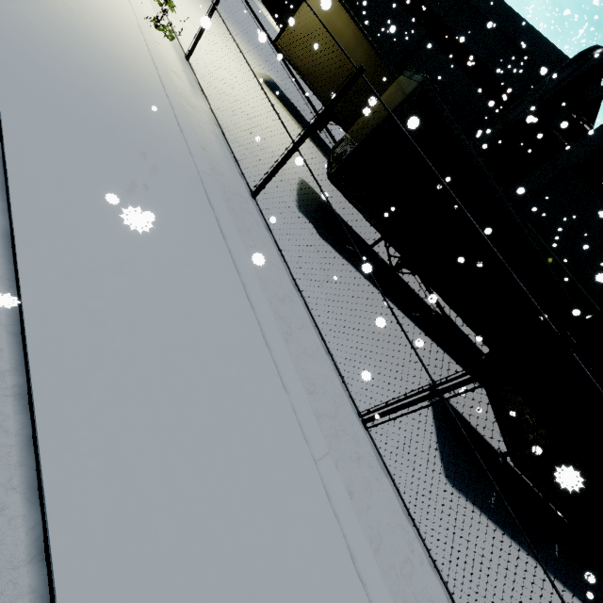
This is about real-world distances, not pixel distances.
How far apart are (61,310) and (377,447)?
184 inches

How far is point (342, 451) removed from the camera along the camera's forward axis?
437 centimetres

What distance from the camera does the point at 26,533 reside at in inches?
76.2

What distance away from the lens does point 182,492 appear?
8.34 ft

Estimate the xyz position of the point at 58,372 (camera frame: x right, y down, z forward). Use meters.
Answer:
(-1.92, 0.56, 2.38)

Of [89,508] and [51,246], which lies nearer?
[89,508]

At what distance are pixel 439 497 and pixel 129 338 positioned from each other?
6.15 m

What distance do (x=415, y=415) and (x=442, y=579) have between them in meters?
2.94

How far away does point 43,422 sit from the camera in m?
2.16

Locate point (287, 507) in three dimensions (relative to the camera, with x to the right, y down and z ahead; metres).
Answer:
(-0.14, 2.15, 3.15)

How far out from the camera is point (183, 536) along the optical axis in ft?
7.81

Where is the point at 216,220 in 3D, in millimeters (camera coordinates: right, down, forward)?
(-1395, -1318, 4934)

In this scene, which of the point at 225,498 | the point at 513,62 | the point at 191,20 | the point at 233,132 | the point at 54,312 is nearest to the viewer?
the point at 54,312

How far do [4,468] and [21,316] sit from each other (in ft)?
3.74

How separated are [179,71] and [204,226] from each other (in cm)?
554

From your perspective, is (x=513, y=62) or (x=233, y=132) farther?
(x=513, y=62)

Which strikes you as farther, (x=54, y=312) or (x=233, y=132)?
(x=233, y=132)

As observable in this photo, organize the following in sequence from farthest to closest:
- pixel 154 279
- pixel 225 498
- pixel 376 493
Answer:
pixel 376 493
pixel 154 279
pixel 225 498

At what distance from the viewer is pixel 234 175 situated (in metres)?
6.54

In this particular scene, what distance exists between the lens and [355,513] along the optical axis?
3705 mm

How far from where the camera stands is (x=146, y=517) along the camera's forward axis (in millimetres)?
2291

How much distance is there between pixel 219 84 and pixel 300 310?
7803mm

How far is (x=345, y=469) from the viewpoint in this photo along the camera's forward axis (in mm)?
4219
